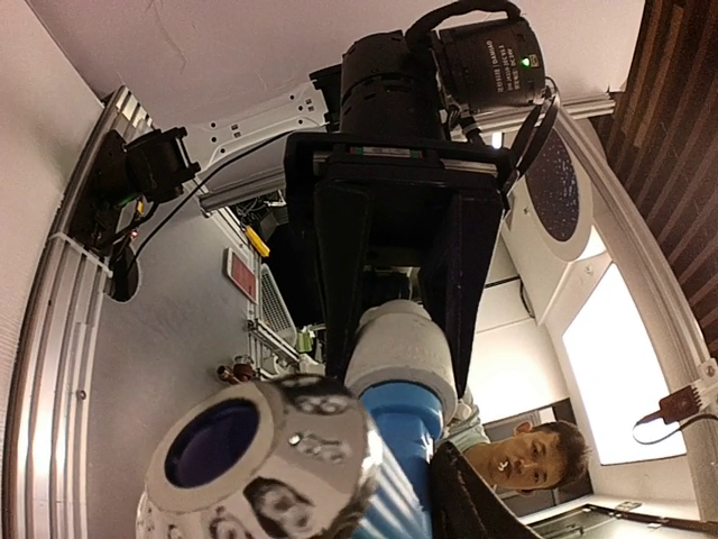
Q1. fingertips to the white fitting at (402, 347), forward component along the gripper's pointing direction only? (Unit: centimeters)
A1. 3.1

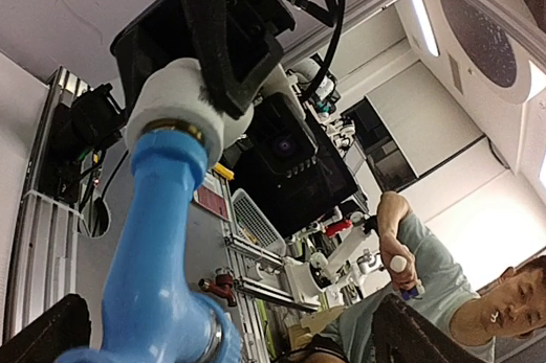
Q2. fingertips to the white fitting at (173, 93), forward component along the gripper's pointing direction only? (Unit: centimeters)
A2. 5.7

